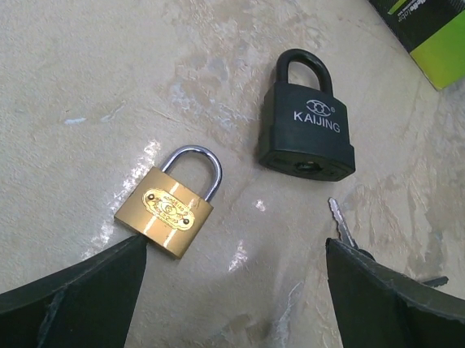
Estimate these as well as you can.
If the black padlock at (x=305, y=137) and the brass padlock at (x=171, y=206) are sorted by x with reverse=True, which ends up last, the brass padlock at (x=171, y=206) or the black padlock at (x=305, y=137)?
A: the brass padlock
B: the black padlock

A

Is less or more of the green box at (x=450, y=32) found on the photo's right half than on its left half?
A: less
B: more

B

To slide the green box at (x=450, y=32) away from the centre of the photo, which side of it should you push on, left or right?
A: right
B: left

B

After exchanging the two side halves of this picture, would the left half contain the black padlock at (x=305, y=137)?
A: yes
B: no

A

